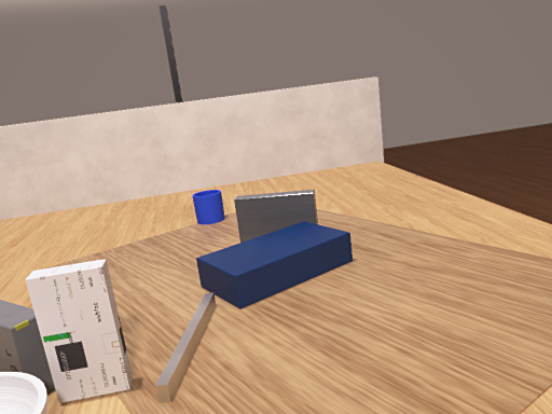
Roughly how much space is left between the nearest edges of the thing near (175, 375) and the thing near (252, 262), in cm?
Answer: 1
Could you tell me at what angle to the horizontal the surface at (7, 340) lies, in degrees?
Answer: 90
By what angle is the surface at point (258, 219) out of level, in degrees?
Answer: 90
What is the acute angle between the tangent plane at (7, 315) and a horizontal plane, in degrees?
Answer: 0
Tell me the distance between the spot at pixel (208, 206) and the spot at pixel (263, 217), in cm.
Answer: 16
